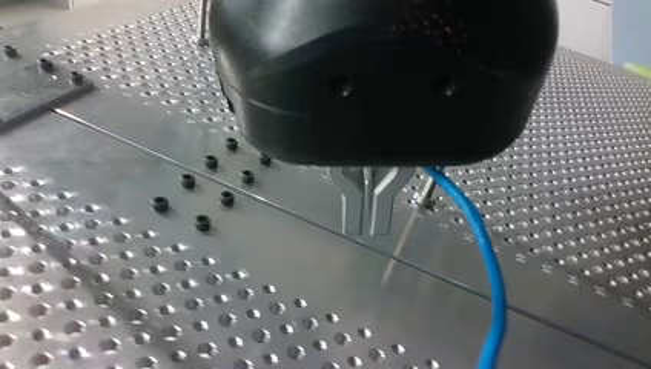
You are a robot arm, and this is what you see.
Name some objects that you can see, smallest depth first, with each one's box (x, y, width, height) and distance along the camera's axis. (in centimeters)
grey metal plate: [0, 115, 639, 254], 26.0 cm
black bolt: [195, 215, 15, 17], 29.6 cm
black bolt: [152, 197, 17, 17], 29.7 cm
black bolt: [220, 191, 15, 17], 31.6 cm
black bolt: [181, 174, 14, 15], 32.1 cm
black bolt: [241, 171, 14, 13], 34.0 cm
black bolt: [204, 155, 14, 16], 34.4 cm
grey metal plate: [0, 63, 92, 65], 35.8 cm
metal post: [418, 177, 18, 32], 37.3 cm
black bolt: [38, 58, 16, 14], 38.5 cm
black bolt: [3, 45, 15, 13], 39.6 cm
metal post: [197, 0, 12, 46], 50.6 cm

